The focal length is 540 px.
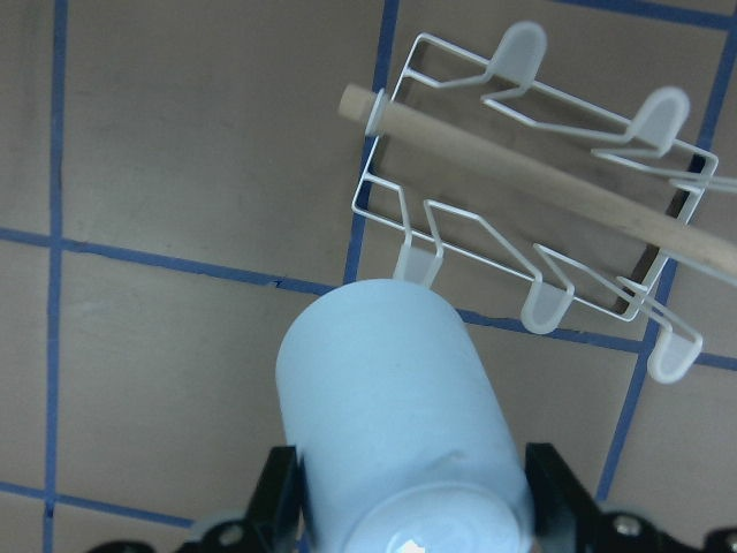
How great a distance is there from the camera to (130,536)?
494 millimetres

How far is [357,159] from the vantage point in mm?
400

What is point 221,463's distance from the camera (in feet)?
1.539

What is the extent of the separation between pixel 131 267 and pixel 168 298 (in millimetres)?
38

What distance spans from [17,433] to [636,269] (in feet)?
1.776

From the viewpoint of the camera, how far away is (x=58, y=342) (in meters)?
0.452

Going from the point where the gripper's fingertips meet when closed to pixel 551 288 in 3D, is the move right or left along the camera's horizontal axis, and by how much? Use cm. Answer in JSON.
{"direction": "right", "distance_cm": 7.4}

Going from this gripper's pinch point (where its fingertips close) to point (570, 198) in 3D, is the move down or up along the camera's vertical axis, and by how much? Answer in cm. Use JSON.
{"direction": "up", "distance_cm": 9.1}

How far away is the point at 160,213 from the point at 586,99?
1.081 ft

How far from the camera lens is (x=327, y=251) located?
41.9cm

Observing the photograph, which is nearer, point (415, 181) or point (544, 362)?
point (415, 181)

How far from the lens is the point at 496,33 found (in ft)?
1.225

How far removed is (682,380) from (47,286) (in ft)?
1.703

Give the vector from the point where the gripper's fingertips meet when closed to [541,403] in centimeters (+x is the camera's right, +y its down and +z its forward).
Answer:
(12.7, 4.6, 27.6)

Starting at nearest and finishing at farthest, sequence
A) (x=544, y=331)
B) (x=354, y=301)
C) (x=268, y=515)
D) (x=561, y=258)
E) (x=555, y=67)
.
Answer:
(x=268, y=515)
(x=354, y=301)
(x=544, y=331)
(x=555, y=67)
(x=561, y=258)

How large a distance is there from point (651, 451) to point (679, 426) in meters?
0.030

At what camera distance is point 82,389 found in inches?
18.17

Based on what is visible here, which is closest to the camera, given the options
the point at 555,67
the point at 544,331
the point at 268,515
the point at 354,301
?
the point at 268,515

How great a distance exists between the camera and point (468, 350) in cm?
17.0

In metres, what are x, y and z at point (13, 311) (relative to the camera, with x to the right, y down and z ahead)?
(-0.301, 0.029, 0.449)

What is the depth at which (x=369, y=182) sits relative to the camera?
1.319 feet

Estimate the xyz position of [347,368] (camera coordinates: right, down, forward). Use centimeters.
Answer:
(-0.7, 2.7, 15.6)

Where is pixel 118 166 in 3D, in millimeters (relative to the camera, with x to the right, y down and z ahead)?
(-196, -85, 414)

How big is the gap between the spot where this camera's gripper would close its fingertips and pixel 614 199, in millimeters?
145

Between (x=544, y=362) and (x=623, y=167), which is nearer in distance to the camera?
(x=623, y=167)

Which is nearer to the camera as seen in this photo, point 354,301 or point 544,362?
point 354,301

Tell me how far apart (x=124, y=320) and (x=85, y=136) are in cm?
14.9
